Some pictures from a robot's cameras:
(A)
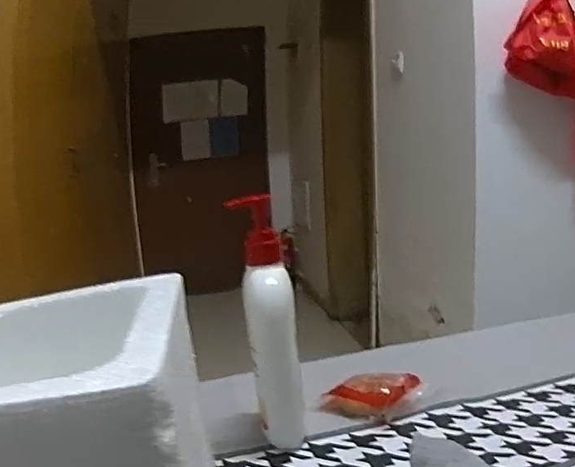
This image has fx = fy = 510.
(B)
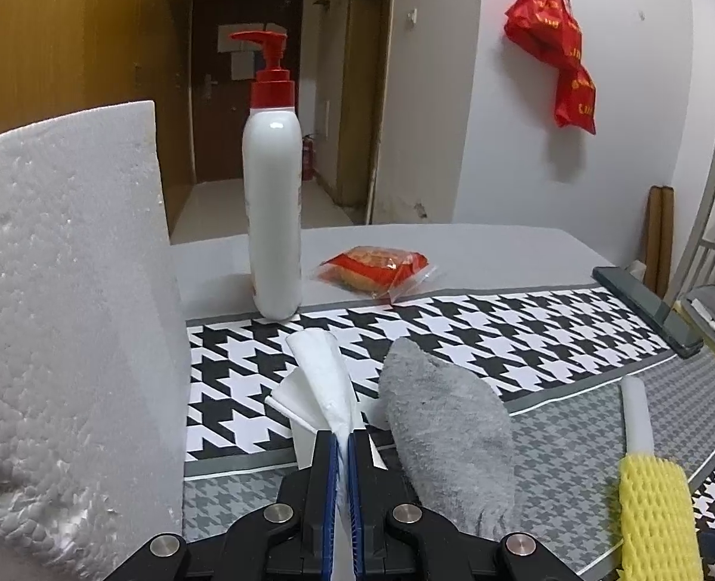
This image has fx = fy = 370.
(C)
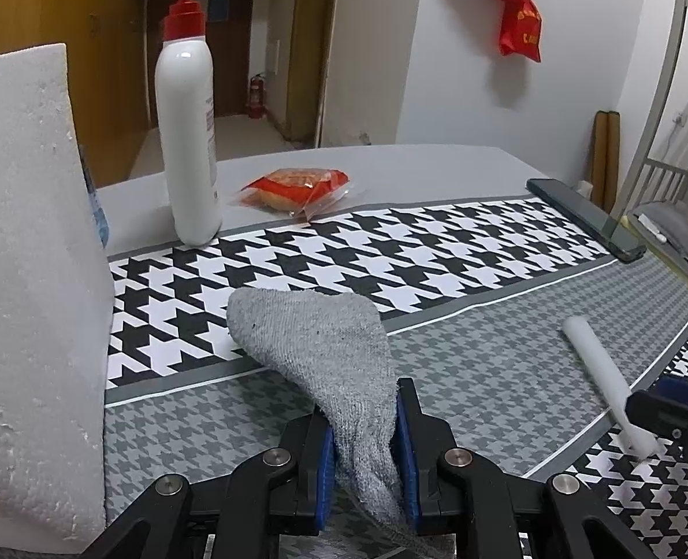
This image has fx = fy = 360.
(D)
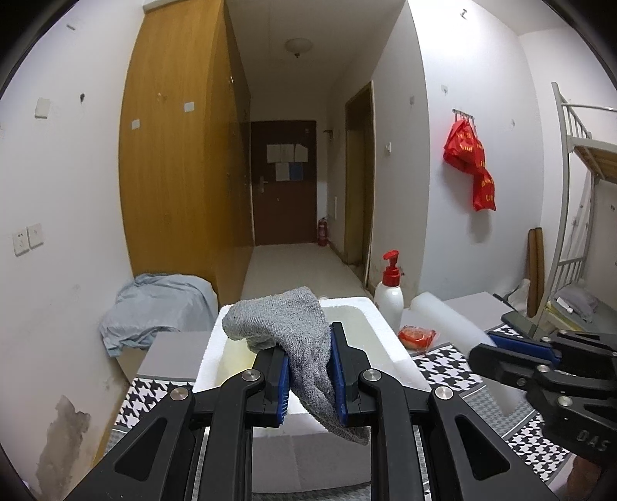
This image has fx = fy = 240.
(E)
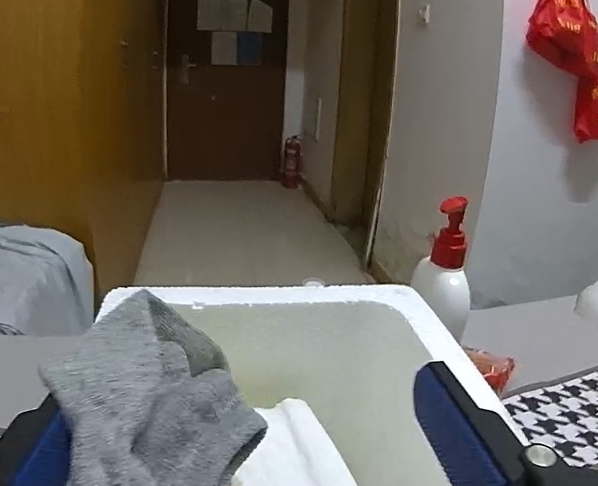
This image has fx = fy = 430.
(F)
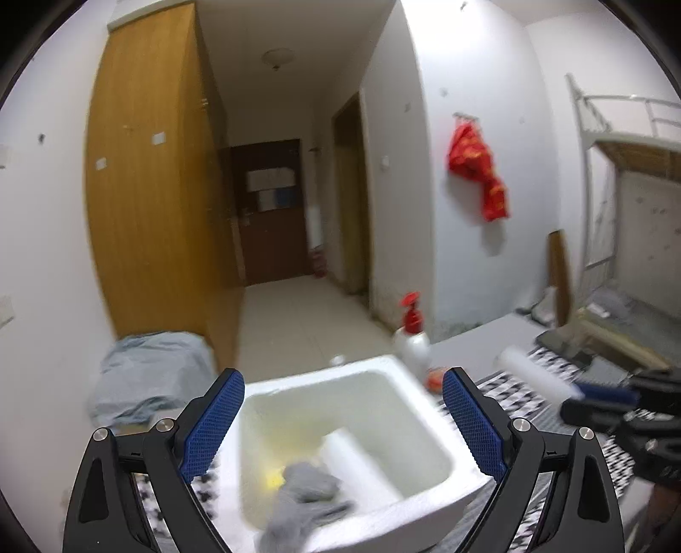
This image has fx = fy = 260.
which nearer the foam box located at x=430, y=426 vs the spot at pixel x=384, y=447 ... the foam box located at x=430, y=426
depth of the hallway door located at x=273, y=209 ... 3.46 meters
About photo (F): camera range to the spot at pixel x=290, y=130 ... 3.14 meters
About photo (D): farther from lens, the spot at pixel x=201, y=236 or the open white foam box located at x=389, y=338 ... the spot at pixel x=201, y=236
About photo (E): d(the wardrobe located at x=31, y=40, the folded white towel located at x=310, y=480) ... 1.30 meters
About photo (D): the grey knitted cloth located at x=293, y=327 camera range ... 0.10 meters
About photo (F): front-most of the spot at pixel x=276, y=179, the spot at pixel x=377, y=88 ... the spot at pixel x=377, y=88
